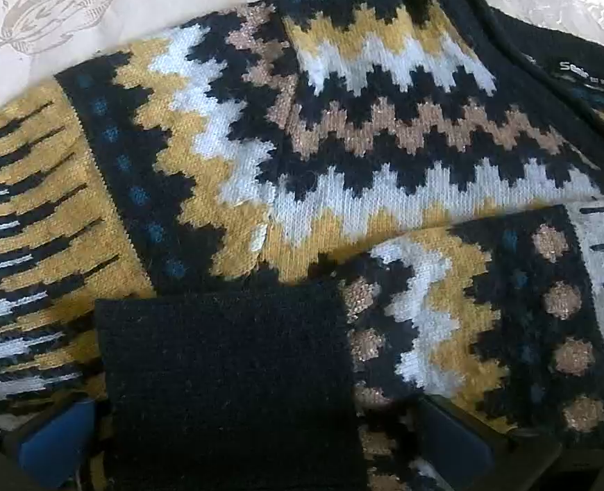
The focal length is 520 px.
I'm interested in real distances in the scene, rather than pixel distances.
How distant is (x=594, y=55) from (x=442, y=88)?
87 millimetres

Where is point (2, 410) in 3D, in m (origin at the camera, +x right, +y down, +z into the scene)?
(-0.080, 0.043, 0.117)

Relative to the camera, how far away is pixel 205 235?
0.460ft

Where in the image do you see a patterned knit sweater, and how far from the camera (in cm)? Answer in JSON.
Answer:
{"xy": [332, 154], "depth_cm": 15.2}

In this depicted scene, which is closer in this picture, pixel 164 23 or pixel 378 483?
pixel 378 483

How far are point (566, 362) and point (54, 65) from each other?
0.193 meters

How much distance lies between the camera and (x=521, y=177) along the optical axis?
154 mm

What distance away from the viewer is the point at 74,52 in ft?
0.548

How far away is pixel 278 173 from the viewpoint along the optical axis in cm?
14.8

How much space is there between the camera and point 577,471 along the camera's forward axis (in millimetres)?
77

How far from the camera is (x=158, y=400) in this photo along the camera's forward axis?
122 millimetres

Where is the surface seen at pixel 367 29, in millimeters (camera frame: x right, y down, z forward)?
(24, -78, 174)

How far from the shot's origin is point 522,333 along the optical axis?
0.441 feet

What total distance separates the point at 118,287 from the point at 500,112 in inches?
5.29

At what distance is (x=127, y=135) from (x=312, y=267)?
0.227 ft

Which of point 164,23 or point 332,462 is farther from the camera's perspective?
point 164,23

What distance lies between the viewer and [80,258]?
0.134m
